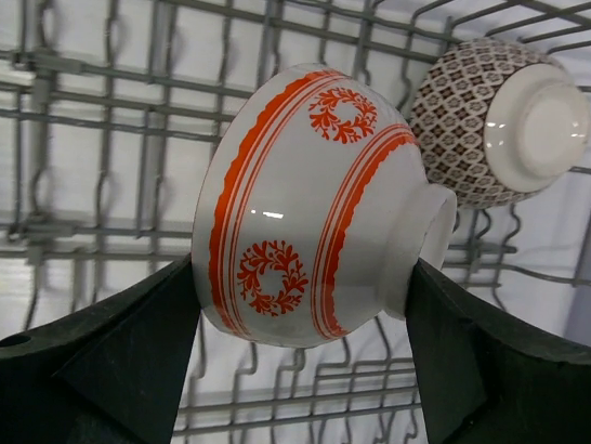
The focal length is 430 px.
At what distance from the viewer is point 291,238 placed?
123mm

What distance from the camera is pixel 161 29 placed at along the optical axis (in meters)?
0.226

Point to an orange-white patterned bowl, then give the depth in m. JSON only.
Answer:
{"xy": [309, 209], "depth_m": 0.123}

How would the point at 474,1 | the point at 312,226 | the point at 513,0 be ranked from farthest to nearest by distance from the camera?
the point at 474,1 > the point at 513,0 > the point at 312,226

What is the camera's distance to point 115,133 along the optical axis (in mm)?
232

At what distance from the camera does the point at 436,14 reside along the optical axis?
26.7cm

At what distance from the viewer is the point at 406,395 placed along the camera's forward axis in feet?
1.097

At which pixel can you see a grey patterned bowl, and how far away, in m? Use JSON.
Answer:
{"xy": [498, 122], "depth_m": 0.231}

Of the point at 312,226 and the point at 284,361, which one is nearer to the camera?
the point at 312,226

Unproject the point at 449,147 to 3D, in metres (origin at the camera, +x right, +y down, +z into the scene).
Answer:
(0.092, -0.044, 0.250)

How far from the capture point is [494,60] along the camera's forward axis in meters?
0.239

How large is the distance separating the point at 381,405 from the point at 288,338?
0.733 feet

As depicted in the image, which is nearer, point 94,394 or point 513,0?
point 94,394

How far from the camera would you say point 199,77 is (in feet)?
0.780

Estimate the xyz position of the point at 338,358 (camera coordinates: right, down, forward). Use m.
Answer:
(0.031, 0.099, 0.309)

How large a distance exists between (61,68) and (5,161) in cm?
5.5

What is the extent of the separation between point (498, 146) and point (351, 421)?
0.226 m

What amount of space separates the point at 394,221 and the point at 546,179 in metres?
0.164

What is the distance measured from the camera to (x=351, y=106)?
5.29 inches
